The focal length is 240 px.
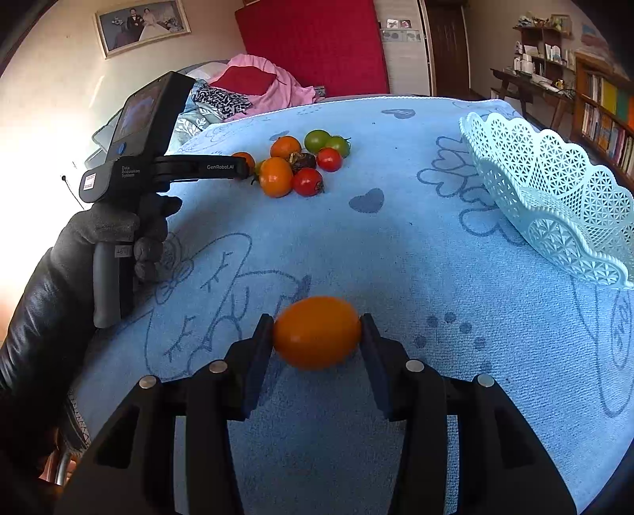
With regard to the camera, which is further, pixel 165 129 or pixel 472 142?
pixel 165 129

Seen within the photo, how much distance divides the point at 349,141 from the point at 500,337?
11.55 inches

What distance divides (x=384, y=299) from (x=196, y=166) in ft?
0.567

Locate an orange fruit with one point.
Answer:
(317, 332)

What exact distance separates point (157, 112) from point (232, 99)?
1.401m

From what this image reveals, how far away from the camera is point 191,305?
17.5 cm

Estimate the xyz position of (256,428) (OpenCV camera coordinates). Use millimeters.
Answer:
(-31, 92, 108)

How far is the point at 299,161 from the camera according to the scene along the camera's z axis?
25.1 cm

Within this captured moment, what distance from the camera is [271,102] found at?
1402 millimetres

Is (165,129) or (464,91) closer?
(165,129)

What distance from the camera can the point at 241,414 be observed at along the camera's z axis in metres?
0.062

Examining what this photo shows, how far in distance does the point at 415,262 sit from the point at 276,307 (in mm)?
99

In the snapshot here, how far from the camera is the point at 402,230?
6.99 inches

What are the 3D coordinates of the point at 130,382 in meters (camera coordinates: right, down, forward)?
(-0.146, 0.098, 0.135)

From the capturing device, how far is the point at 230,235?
0.728ft

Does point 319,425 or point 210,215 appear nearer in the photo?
point 319,425

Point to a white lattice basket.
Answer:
[555,198]

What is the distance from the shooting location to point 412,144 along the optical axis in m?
0.266

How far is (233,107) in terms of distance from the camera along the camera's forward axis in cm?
112.8
